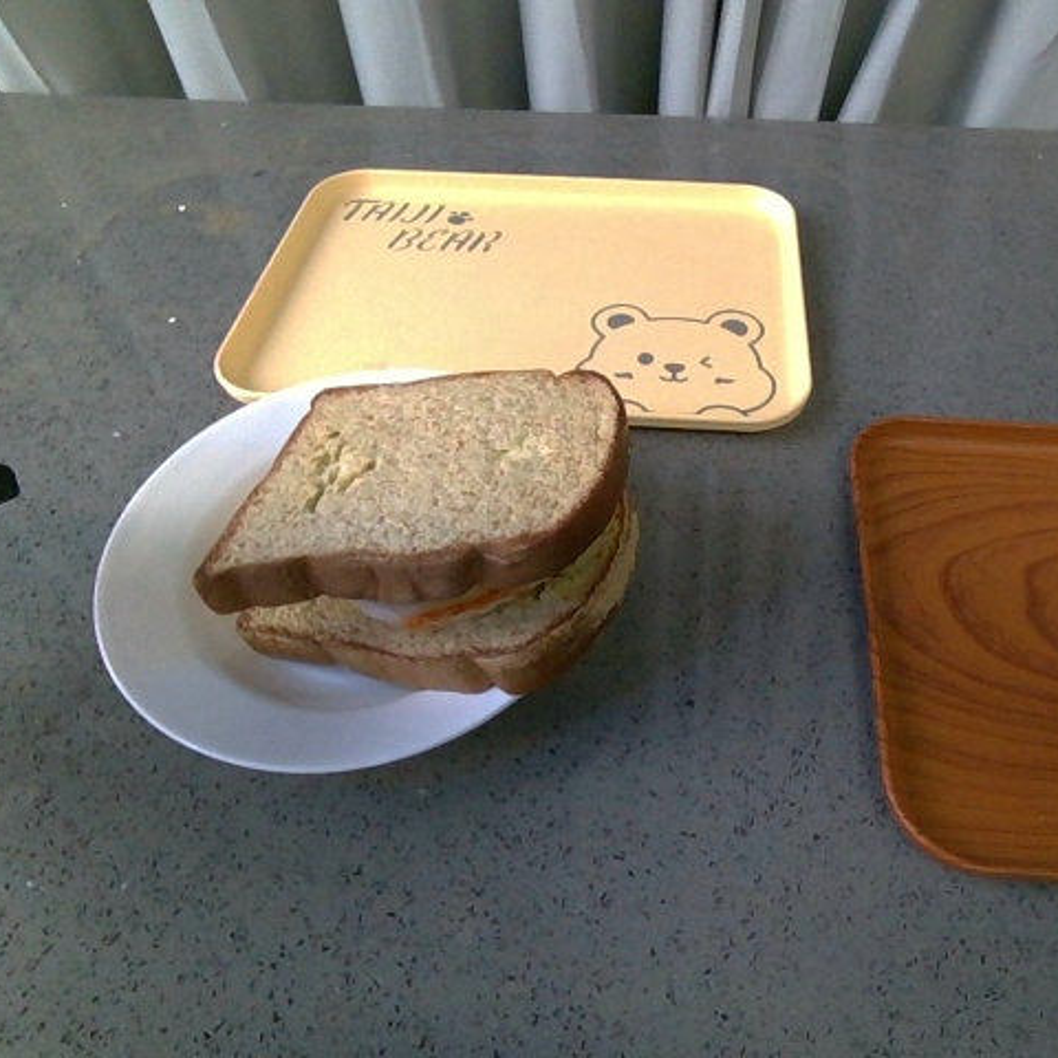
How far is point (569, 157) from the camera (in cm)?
62.0
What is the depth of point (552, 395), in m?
0.33
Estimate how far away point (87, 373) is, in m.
0.46
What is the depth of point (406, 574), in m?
0.28
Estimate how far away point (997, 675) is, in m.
0.35
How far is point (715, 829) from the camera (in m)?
0.31
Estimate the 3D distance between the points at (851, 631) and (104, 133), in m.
0.64
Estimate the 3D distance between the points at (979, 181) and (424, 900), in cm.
58.0
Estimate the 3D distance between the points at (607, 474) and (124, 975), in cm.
22.6
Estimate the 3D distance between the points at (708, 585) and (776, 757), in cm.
8.2
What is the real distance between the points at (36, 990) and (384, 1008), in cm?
11.2
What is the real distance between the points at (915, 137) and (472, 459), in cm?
49.8
